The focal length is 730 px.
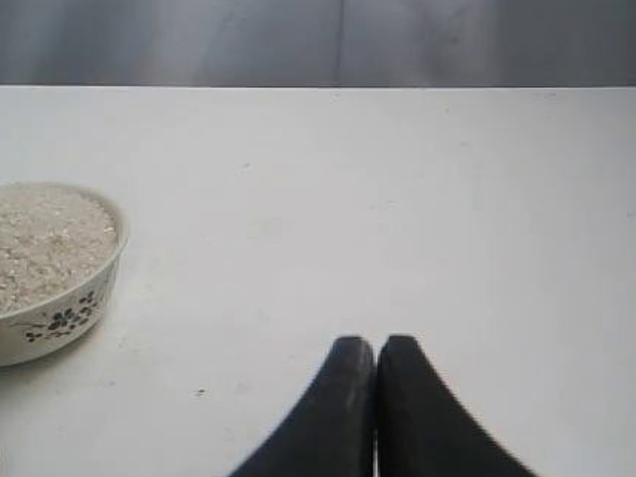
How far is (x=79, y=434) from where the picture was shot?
1.142 ft

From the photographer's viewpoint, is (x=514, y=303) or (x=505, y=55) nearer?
(x=514, y=303)

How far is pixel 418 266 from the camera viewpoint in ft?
1.474

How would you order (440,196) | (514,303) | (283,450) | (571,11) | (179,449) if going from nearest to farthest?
(283,450) < (179,449) < (514,303) < (440,196) < (571,11)

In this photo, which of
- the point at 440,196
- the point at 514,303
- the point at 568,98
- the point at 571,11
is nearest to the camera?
the point at 514,303

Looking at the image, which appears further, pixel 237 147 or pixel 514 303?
pixel 237 147

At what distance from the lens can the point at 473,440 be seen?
8.6 centimetres

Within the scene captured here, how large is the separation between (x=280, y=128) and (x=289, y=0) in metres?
0.307

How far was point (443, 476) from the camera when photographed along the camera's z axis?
0.076 m

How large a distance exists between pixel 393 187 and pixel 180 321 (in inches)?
7.63

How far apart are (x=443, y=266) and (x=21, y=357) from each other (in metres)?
0.238

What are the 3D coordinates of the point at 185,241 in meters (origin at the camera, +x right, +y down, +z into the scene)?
(-0.085, 0.002, 0.477)

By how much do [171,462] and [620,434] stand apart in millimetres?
206

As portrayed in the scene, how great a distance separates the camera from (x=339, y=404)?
3.94 inches

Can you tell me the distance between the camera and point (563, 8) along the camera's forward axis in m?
0.862

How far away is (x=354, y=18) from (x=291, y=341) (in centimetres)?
56.9

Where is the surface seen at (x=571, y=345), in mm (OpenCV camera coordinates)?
(136, 58, 389)

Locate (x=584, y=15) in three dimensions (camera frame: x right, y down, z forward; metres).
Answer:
(0.322, -0.269, 0.866)

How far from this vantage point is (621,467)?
32.3 centimetres

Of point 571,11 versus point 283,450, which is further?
point 571,11

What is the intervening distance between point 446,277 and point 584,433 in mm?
130

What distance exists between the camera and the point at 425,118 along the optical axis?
627mm

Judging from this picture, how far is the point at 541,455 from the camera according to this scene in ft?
1.082
